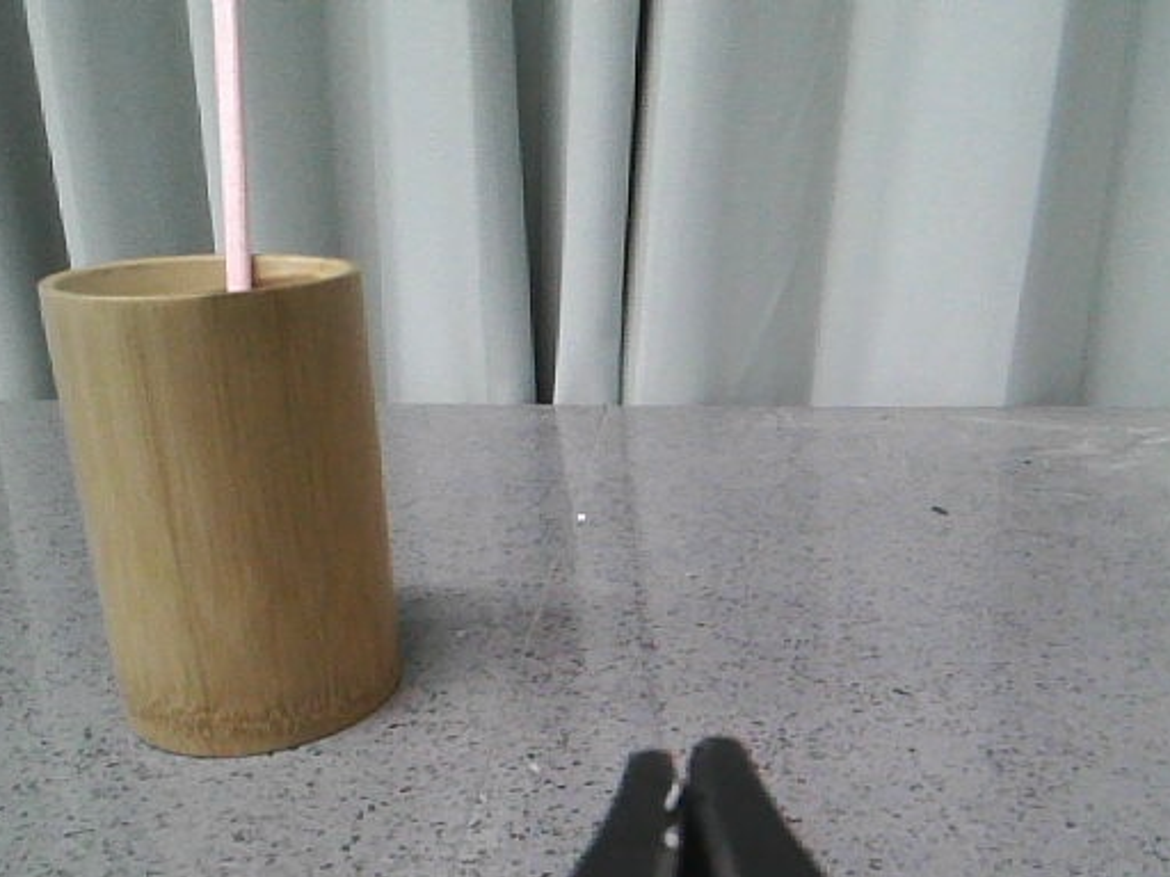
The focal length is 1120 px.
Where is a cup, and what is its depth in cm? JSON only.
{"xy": [215, 409], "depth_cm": 28.1}
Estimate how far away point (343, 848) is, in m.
0.277
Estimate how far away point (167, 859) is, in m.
0.273
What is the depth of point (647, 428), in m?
0.637
